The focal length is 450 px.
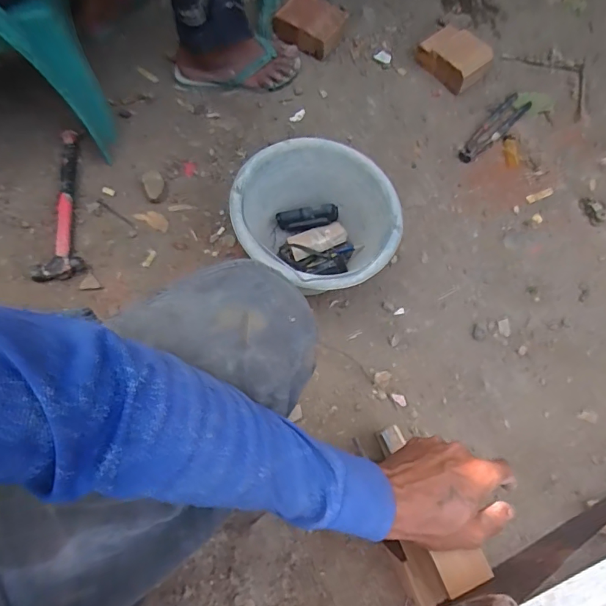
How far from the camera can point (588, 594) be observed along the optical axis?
1.644ft

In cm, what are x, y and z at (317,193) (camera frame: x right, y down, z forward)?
(2.6, -18.8, 76.5)

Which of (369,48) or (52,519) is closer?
(52,519)

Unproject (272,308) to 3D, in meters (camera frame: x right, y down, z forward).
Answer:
(-0.023, 0.005, 0.346)

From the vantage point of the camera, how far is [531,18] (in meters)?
0.907

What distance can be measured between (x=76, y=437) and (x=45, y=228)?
2.360 feet

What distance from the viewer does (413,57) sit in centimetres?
95.7

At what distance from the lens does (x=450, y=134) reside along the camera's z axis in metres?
0.879

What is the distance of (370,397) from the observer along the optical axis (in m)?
0.730

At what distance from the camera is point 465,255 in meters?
0.810

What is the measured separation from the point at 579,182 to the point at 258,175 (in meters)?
0.609

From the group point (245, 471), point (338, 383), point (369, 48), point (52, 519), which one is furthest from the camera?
point (369, 48)

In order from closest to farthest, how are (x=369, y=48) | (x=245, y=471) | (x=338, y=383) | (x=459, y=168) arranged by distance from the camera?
(x=245, y=471) → (x=338, y=383) → (x=459, y=168) → (x=369, y=48)

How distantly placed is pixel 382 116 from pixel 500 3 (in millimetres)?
407

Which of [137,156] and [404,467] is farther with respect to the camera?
[137,156]

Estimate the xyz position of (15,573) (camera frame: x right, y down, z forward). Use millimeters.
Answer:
(-243, 228, 377)

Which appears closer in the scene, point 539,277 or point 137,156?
point 539,277

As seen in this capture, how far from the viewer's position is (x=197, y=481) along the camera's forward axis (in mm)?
289

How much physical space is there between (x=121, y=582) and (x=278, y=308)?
0.299m

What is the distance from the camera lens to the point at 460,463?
399mm

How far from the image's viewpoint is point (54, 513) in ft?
1.203

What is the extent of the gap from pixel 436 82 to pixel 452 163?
19.7cm

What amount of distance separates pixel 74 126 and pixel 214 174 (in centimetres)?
28.4
